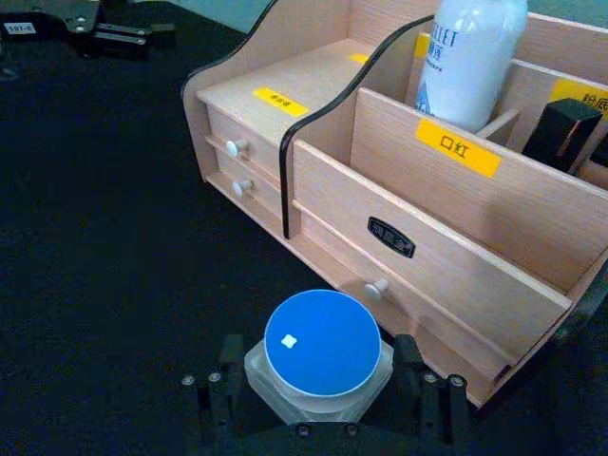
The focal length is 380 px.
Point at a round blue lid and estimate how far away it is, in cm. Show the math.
Position in the image: (321, 339)
Opposite edges: (265, 342), (380, 342)
Apparent size = 380 - 265 = 115 px
Physical size ≈ 5.2 cm
Depth = focal length × physical size / apparent size = 380 × 5.2 / 115 = 17.2 cm
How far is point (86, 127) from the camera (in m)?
0.404
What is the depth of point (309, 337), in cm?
17.1
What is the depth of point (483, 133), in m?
0.210
